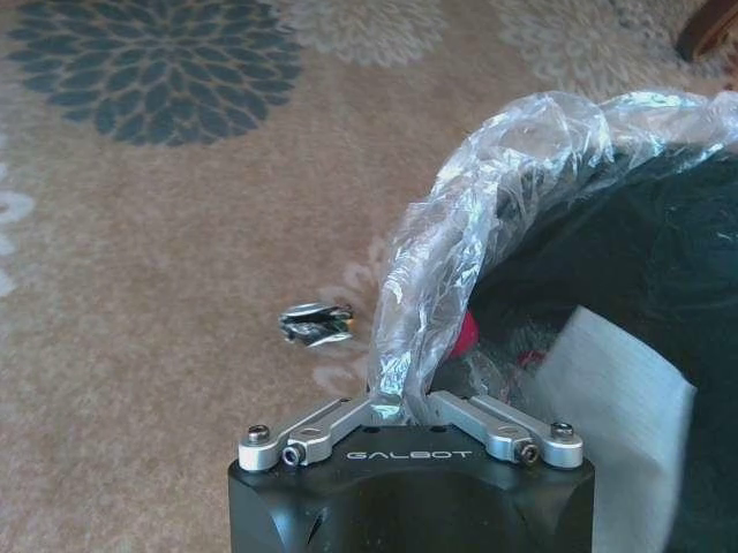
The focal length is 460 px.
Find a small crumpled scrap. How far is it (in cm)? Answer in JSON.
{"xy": [314, 325], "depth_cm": 46.6}
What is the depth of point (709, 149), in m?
0.187
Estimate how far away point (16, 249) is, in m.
0.478
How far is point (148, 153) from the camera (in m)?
0.564
